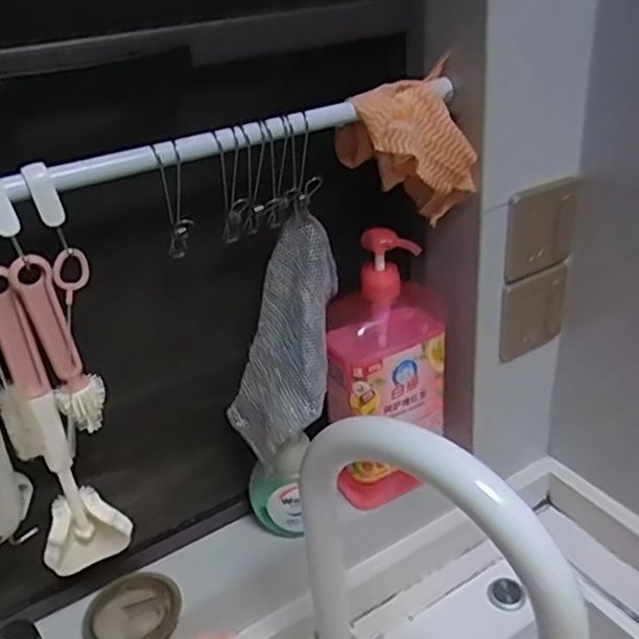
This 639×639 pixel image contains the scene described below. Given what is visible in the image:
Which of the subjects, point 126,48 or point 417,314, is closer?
point 126,48

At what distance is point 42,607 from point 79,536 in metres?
0.124

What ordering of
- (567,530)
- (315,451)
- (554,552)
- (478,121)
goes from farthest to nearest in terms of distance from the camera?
(567,530)
(478,121)
(315,451)
(554,552)

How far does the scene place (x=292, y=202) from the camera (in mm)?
517

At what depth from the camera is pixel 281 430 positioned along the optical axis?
0.568m

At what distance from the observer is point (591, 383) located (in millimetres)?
760

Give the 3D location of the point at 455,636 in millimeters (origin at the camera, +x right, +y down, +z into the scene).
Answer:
(136, 315, 640)

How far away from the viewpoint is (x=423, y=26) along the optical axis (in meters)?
0.556

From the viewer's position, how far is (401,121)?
51.0 cm

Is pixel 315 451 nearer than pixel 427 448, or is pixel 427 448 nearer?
pixel 427 448

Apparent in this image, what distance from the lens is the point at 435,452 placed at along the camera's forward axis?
1.164 feet

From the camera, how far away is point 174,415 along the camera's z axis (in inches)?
23.92

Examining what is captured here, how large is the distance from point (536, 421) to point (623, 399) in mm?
131

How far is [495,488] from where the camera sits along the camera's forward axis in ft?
1.110

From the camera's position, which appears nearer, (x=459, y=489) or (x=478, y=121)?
(x=459, y=489)

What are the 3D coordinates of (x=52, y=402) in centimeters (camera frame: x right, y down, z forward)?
(-19.0, 5.9, 45.9)

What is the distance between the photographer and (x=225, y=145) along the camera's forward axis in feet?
1.515

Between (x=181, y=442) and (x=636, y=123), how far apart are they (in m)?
0.509

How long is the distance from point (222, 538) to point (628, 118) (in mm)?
555

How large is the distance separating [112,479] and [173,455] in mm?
59

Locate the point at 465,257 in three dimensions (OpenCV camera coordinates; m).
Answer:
(0.141, -0.060, 0.622)

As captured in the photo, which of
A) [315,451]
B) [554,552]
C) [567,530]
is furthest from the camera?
[567,530]

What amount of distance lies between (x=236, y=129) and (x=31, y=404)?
0.796ft
